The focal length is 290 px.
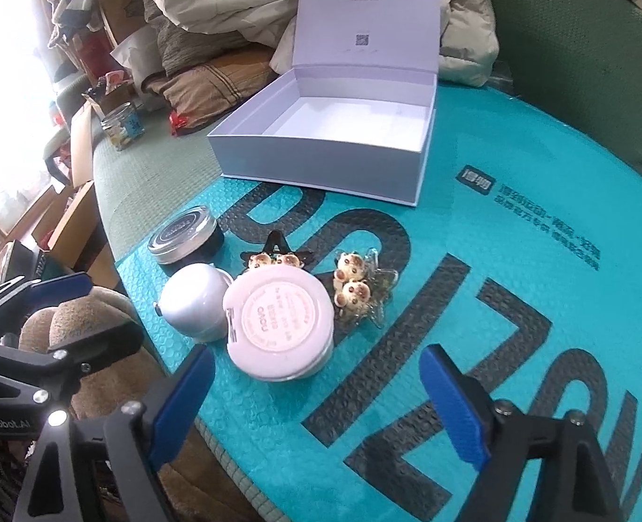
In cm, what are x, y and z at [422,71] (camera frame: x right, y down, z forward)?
(14.0, -26.1, 31.7)

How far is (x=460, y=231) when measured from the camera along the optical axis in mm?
224

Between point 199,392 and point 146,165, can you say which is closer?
point 199,392

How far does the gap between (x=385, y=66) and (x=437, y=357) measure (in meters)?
0.40

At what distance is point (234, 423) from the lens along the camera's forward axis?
16.3 cm

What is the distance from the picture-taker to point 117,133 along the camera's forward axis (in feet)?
1.42

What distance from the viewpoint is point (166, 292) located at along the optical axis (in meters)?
0.16

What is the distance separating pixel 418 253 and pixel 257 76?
0.43 meters

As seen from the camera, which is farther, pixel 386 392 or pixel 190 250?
pixel 190 250

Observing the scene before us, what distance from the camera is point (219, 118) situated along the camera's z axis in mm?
419

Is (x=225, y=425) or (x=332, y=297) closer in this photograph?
(x=225, y=425)

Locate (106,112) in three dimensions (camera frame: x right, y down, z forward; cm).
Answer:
(-51.3, -36.2, 48.4)

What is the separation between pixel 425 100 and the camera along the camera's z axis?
34.9cm

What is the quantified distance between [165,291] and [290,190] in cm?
15.9

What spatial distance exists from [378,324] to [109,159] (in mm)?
598

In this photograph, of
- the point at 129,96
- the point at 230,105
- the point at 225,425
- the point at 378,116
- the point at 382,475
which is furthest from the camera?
the point at 129,96

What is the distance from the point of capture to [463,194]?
247 mm

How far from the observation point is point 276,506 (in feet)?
0.43

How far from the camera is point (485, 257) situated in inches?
8.14

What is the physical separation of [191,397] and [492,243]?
237 mm

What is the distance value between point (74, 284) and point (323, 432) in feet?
0.61

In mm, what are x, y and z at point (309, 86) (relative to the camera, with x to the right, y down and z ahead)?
(-17, -275, 397)

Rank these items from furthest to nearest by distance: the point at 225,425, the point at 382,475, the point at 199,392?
the point at 225,425
the point at 382,475
the point at 199,392
